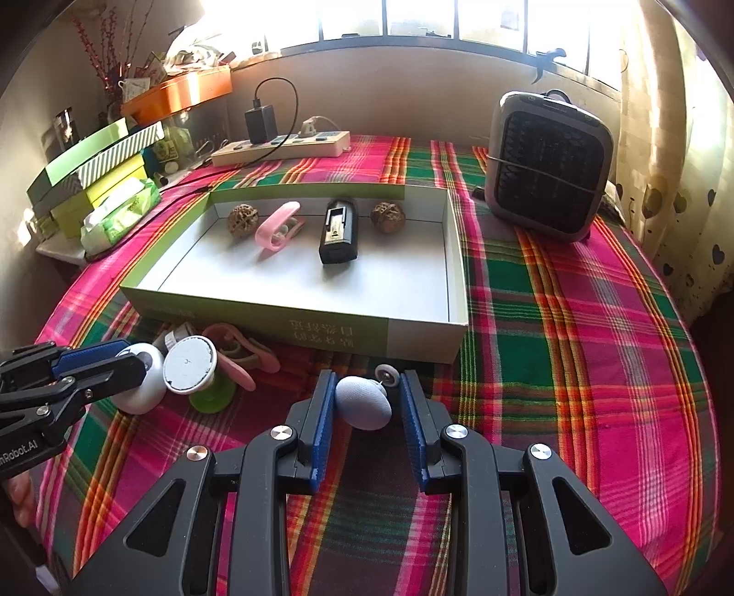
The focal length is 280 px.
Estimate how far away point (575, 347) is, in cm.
15.0
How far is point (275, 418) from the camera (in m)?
0.134
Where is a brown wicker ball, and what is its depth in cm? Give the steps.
Pixel: (388, 216)
Edge pixels: (379, 203), (398, 231)
Size in pixels = √((398 - 379)² + (231 - 203)²) = 34 px
Physical size ≈ 2.7 cm
Distance from the camera = focal length × physical size / size in pixels = 280 × 2.7 / 34 = 22.2 cm
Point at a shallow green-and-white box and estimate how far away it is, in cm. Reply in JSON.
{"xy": [398, 300], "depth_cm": 18.2}
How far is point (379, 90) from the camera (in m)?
0.448
